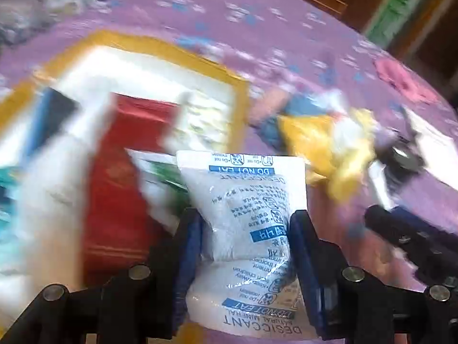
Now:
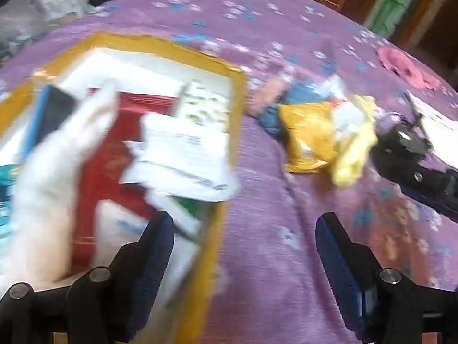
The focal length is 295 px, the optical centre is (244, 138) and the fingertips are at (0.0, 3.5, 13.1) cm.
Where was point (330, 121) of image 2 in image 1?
[329, 135]
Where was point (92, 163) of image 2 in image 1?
[98, 170]
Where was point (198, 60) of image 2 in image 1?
[201, 66]
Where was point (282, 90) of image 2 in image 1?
[282, 100]
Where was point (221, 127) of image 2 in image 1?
[223, 138]
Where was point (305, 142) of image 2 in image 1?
[304, 156]
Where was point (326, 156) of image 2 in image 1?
[324, 171]
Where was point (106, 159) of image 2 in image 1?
[110, 166]
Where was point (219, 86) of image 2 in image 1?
[221, 94]
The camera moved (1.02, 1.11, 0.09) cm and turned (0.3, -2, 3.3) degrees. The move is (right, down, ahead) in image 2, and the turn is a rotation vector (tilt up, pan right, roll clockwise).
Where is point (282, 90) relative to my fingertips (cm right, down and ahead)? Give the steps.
In image 1: (282, 100)
Lens distortion: small
Corrected for the turn = (282, 100) rotated by (-0.3, 2, -3.3) degrees = (290, 99)
Shift in y = 99 - 90 = 9 px, too small to triangulate
Depth ≈ 32.4 cm
Right of the camera = (x - centre x) * depth / focal length = (282 - 244) * 32.4 / 295 = 4.2 cm
Down from the camera = (y - centre y) * depth / focal length = (90 - 138) * 32.4 / 295 = -5.3 cm
Offset = (right, down, depth) - fingertips = (4.2, -5.3, 32.4) - (0.0, 3.5, 13.1) = (4.2, -8.8, 19.3) cm
Between the fingers? no
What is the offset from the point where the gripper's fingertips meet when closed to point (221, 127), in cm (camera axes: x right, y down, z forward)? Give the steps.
In image 1: (223, 138)
Lens distortion: small
Corrected for the turn = (223, 138) rotated by (-0.3, 2, -3.3) degrees = (233, 140)
Shift in y = 140 - 127 = 13 px
Pixels from centre = 140 - 138 = 2 px
Depth = (focal length * move down - pixels from centre * move ahead) / shift = (295 * 1.11 - 2 * 0.09) / 13 = (327.45 - 0.18) / 13 = 327.27 / 13 = 25.2 cm
Right of the camera = (x - centre x) * depth / focal length = (221 - 244) * 25.2 / 295 = -2.0 cm
Down from the camera = (y - centre y) * depth / focal length = (127 - 138) * 25.2 / 295 = -0.9 cm
Offset = (right, down, depth) - fingertips = (-2.0, -0.9, 25.2) - (0.0, 3.5, 13.1) = (-2.0, -4.4, 12.1) cm
Between the fingers? no
